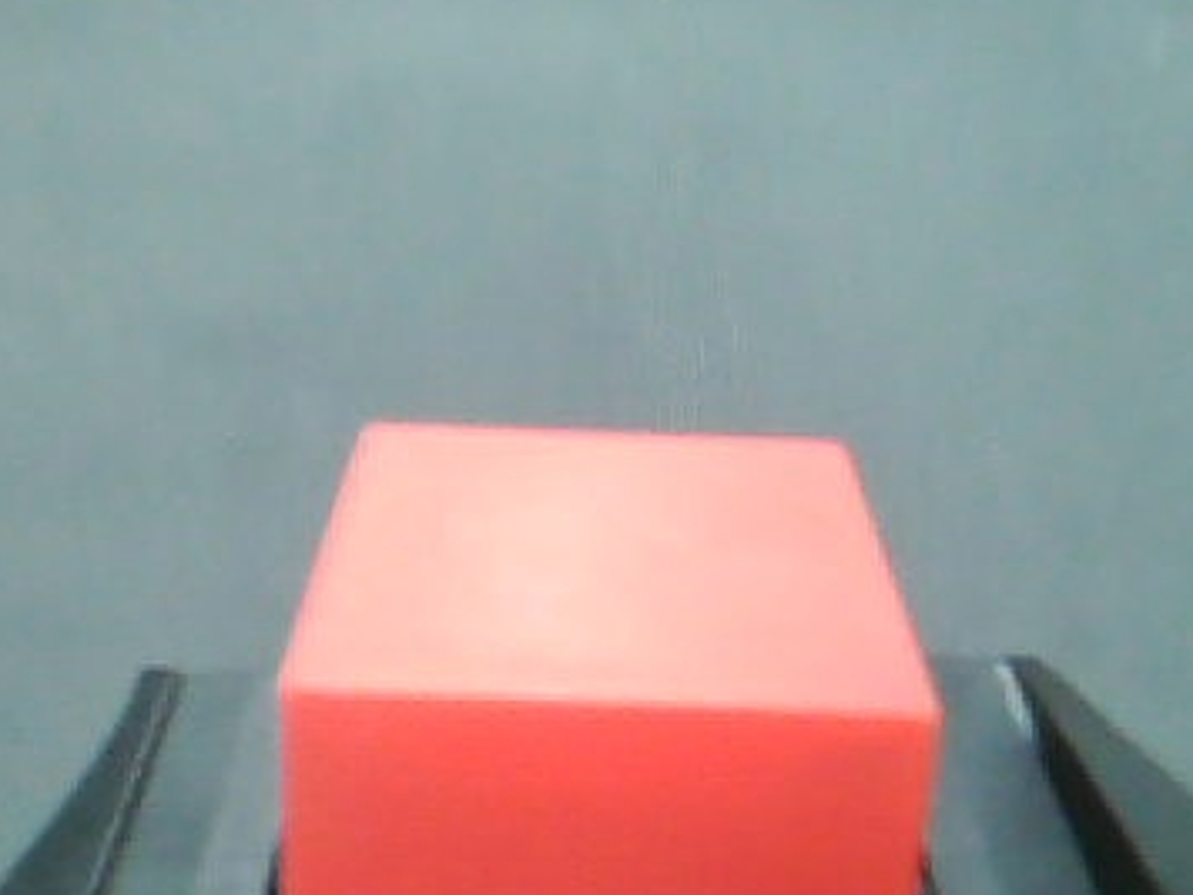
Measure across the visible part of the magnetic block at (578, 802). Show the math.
True size ≈ 3.4 cm
Opposite edges: (283, 802), (929, 802)
Size in pixels = 929 - 283 = 646 px
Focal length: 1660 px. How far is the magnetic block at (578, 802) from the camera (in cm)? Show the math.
Depth = focal length × true size / size in pixels = 1660 × 3.4 / 646 = 8.7 cm
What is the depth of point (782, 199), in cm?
63.6
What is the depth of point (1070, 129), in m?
0.683
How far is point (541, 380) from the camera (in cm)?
53.2
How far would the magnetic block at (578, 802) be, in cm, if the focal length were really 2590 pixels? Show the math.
Depth = focal length × true size / size in pixels = 2590 × 3.4 / 646 = 13.6 cm
